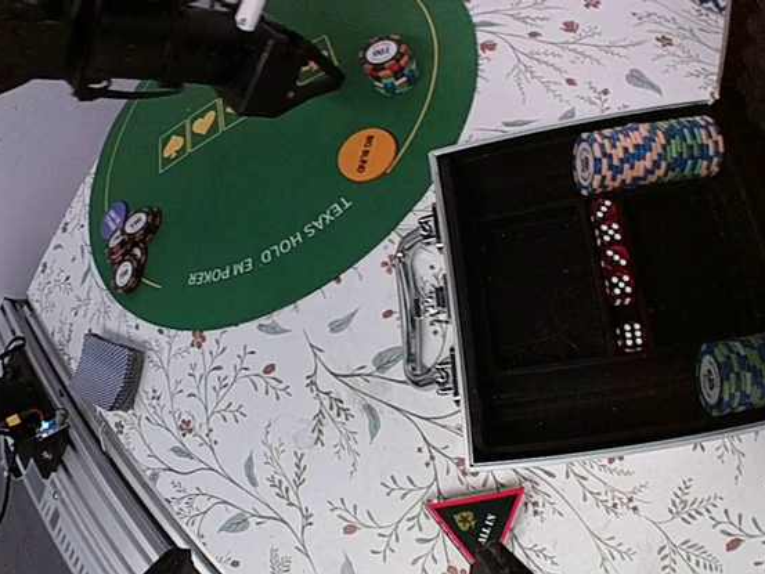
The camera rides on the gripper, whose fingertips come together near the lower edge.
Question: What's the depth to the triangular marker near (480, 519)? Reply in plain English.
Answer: Roughly 25.2 centimetres from the viewpoint.

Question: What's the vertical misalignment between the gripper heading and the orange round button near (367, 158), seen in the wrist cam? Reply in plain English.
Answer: Around 5.9 centimetres up, I think.

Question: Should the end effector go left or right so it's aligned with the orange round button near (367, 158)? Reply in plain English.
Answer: Right!

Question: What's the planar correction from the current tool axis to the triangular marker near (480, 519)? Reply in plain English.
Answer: Move the gripper 8.9 centimetres to the right and 12.1 centimetres down.

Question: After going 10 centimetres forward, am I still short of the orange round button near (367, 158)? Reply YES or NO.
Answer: YES

